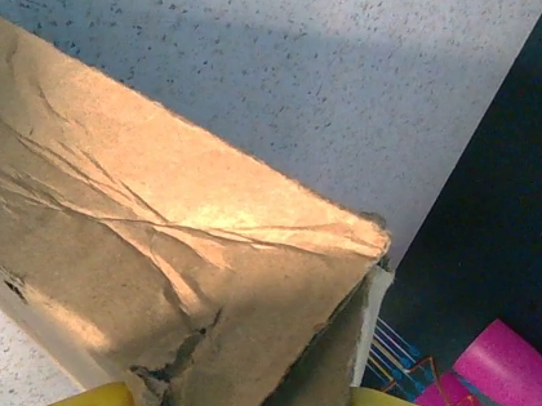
Input: Camera distance of pixel column 540, row 117? Roughly is fine.
Output: 520 millimeters.
Input: Camera distance of pixel column 323, row 254? Roughly is fine.
Output: 92 millimeters.
Input: What is the depth value of the box seen at column 114, row 231? Roughly is fine.
Output: 96 millimeters.
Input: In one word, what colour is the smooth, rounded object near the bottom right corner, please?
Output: Pink
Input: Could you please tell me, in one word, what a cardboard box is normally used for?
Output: Storage
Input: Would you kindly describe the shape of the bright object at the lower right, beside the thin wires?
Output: Roughly cylindrical
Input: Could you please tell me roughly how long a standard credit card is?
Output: A standard credit card is about 8.6 centimetres long.
